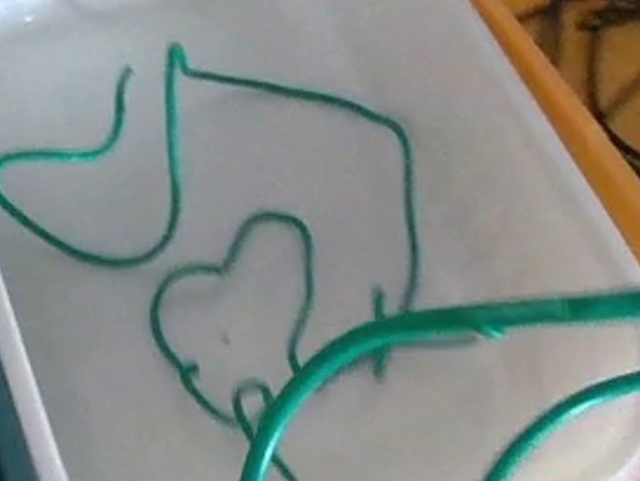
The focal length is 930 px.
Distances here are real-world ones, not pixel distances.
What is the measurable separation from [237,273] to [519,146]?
3.74 inches

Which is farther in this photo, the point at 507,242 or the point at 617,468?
the point at 507,242

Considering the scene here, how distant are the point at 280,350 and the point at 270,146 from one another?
0.258 ft

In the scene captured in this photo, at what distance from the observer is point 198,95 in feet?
1.097

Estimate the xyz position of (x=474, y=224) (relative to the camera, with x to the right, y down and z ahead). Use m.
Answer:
(0.049, -0.005, 0.302)

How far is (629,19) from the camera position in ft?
1.304

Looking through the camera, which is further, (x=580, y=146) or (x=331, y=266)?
(x=331, y=266)

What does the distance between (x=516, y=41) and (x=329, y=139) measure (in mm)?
77

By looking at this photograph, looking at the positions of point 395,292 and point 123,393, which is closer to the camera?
point 123,393

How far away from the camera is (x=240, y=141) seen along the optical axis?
327mm

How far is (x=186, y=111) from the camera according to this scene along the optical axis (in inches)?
12.97

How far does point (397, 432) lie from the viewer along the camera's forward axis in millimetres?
282

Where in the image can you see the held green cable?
(622, 308)

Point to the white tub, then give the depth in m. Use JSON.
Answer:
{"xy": [528, 118], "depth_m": 0.273}

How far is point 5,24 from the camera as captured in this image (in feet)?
1.054

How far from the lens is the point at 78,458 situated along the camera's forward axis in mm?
254

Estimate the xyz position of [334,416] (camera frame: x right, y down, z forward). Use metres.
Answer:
(0.004, 0.054, 0.281)

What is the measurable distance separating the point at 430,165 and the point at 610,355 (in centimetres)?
9.4

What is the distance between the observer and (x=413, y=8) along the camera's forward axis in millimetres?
309
